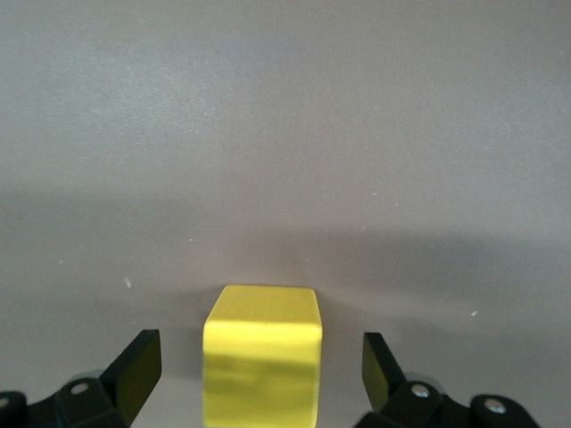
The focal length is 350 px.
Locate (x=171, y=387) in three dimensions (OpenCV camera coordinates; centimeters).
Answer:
(-6.7, 9.9, 19.8)

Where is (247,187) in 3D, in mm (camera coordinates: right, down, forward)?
(-21, -15, 183)

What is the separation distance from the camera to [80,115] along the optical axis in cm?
18.1

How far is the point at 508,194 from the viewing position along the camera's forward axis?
0.591ft

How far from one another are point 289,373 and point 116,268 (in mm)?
112

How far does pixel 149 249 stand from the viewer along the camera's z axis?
0.188m

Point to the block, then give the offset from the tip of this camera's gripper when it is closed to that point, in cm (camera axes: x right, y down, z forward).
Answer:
[260,357], offset (0.0, -0.1, -2.0)

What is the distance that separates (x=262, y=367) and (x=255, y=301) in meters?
0.034

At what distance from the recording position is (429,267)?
186 mm

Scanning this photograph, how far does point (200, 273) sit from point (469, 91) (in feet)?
0.559

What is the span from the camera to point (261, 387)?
14.4cm

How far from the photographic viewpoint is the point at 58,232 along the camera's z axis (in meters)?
0.188

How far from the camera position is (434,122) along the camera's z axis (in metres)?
0.177

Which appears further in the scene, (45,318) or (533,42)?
(45,318)

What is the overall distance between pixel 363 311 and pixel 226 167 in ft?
0.355

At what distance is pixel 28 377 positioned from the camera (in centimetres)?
19.9

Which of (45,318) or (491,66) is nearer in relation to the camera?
(491,66)
